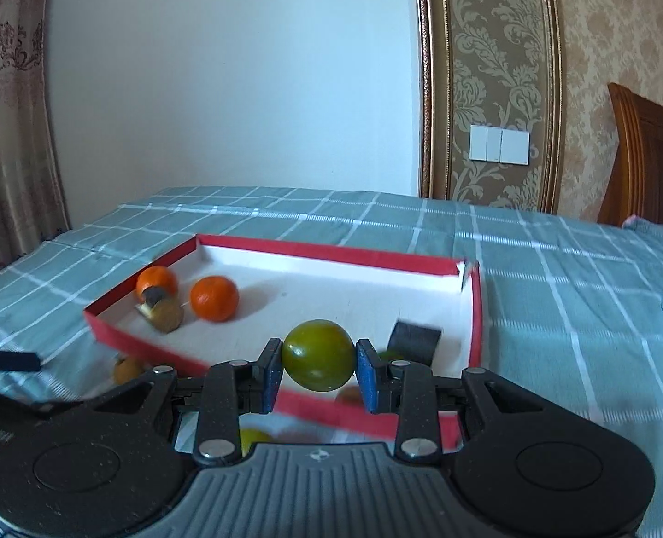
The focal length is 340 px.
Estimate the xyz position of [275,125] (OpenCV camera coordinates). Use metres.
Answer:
(-0.151, -0.392, 0.875)

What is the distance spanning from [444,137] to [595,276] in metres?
0.541

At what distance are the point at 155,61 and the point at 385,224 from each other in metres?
0.863

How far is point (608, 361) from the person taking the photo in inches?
8.70

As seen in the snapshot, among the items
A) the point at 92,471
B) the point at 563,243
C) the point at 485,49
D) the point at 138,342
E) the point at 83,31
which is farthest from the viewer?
the point at 83,31

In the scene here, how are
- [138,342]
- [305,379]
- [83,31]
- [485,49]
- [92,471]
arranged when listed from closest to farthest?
[92,471], [305,379], [138,342], [485,49], [83,31]

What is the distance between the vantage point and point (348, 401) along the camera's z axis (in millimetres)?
189

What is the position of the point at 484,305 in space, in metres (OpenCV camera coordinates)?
(0.150, 0.036, 0.312)

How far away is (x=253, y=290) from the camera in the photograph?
1.127ft

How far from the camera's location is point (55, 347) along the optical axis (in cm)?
25.0

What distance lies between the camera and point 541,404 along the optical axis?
6.7 cm

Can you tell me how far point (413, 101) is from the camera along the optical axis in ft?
2.669

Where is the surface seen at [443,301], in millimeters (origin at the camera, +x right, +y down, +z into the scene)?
(107, 31, 315)

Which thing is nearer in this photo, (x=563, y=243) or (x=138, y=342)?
(x=138, y=342)

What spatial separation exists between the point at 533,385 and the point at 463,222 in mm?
344

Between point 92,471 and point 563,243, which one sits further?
point 563,243

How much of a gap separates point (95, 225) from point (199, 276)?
0.413 meters

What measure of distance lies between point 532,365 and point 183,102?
40.24 inches

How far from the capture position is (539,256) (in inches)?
15.97

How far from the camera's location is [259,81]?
32.38 inches

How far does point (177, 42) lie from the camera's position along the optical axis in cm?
76.9

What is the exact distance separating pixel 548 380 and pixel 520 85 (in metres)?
0.801

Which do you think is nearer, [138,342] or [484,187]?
[138,342]
